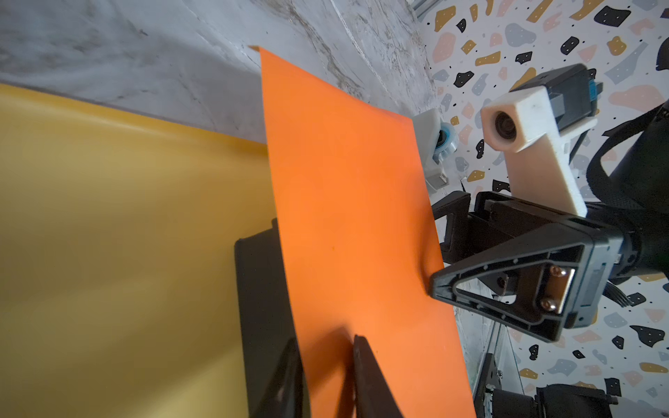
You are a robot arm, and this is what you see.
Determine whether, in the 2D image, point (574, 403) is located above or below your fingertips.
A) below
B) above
A)
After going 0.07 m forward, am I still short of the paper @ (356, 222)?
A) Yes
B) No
B)
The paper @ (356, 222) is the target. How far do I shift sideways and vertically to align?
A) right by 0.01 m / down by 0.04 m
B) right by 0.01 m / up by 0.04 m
B)
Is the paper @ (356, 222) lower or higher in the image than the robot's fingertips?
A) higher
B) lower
A)
